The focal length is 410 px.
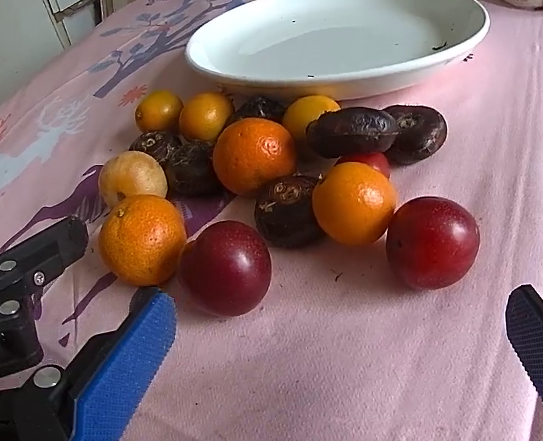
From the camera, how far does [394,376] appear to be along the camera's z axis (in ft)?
0.467

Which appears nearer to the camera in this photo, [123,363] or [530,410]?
[123,363]

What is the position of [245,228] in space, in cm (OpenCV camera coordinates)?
(-1.1, 0.3, 17.6)

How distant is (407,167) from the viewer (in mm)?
220

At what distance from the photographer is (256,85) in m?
0.239

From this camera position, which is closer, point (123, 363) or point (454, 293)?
point (123, 363)

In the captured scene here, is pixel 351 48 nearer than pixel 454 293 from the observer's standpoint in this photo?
No

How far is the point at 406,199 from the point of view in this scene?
20.5 centimetres

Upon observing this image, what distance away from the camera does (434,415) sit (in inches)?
4.98

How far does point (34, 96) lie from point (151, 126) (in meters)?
0.287

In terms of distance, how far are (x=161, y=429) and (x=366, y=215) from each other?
0.406 ft

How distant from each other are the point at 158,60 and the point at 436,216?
37.5cm

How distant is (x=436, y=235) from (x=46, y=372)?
13.5 cm

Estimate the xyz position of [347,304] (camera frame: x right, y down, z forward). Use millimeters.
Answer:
(32, 37, 173)

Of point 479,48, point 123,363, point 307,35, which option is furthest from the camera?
point 307,35

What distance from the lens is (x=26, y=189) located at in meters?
0.310

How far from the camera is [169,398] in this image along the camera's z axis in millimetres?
160

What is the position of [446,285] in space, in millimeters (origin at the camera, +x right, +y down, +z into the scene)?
(70, 28, 154)

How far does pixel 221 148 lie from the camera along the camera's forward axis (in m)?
0.213

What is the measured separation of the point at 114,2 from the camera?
1335 mm

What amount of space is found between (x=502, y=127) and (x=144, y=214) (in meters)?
0.214

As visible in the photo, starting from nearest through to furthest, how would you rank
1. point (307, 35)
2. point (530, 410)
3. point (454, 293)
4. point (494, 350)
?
point (530, 410) < point (494, 350) < point (454, 293) < point (307, 35)

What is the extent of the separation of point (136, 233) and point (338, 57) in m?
0.224
